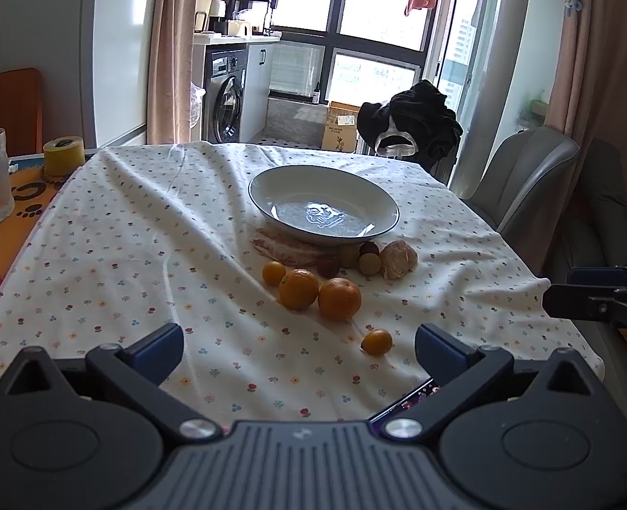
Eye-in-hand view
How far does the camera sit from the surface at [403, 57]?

2561 mm

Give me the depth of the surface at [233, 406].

247 mm

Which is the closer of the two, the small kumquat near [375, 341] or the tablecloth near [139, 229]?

the small kumquat

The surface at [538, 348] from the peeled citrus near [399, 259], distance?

207 mm

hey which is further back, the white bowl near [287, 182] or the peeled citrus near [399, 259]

the white bowl

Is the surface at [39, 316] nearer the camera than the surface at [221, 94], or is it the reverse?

the surface at [39, 316]

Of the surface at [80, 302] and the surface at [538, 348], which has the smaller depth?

the surface at [80, 302]

